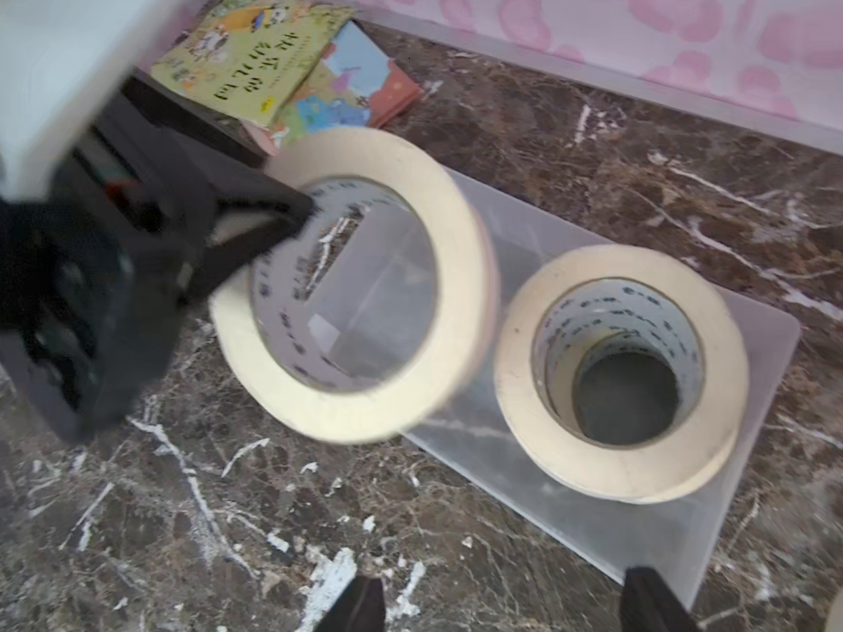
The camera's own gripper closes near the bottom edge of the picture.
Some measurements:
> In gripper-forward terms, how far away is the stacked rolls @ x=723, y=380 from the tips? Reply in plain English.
Around 12.0 centimeters forward.
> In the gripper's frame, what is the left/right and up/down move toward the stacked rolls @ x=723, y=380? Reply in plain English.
Shift 10.3 centimeters to the right and 2.4 centimeters down.
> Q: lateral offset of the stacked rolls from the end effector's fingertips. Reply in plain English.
10.3 centimeters to the right.
